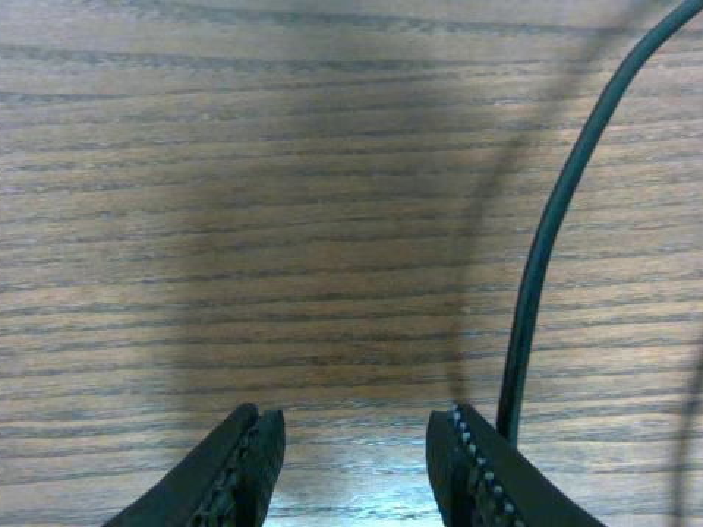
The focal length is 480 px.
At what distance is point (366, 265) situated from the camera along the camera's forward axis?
0.411 feet

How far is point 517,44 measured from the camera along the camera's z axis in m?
0.130

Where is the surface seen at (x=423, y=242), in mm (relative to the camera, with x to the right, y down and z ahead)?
(19, -6, 126)

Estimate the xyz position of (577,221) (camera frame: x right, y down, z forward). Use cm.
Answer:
(6.1, -1.1, 12.7)

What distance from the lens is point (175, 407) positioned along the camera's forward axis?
122 millimetres

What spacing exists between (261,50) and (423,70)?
0.045 meters

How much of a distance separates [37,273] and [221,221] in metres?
0.050

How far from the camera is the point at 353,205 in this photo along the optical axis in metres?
0.126

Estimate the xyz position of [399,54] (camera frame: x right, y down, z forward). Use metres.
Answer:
(0.013, -0.057, 0.130)

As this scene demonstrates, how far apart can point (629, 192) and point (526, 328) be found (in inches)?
1.85

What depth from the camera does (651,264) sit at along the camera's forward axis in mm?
126

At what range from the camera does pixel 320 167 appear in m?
0.127

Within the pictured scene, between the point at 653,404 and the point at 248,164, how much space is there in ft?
0.409

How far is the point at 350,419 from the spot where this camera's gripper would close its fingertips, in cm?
2.8

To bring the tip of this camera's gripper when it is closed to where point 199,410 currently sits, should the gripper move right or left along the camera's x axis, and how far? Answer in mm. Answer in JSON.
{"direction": "left", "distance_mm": 39}

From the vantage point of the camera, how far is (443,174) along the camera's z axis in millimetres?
127

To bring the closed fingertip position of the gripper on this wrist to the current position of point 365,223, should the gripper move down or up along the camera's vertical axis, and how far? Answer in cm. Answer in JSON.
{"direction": "up", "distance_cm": 4.4}

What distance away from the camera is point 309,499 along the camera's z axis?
0.121m

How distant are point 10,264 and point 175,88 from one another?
0.207ft

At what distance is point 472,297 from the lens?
12.5cm

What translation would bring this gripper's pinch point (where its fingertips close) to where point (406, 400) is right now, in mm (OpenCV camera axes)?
(14, 2, 28)

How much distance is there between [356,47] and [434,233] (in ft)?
0.181
